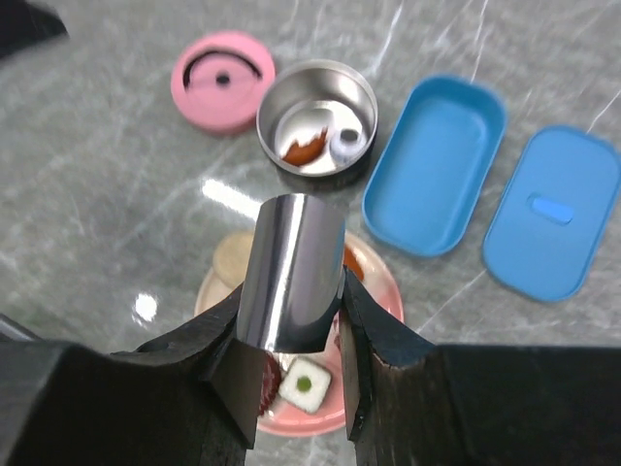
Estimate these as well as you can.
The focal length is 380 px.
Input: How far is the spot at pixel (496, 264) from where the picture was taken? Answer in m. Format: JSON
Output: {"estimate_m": 0.384}
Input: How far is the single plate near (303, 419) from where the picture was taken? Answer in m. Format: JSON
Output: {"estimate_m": 0.364}
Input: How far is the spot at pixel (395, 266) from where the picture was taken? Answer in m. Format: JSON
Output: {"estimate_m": 0.398}
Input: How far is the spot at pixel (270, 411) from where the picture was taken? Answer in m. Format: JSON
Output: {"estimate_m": 0.366}
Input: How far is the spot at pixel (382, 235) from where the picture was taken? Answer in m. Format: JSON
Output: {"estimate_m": 0.394}
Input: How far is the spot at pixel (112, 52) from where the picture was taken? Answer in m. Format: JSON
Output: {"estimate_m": 0.475}
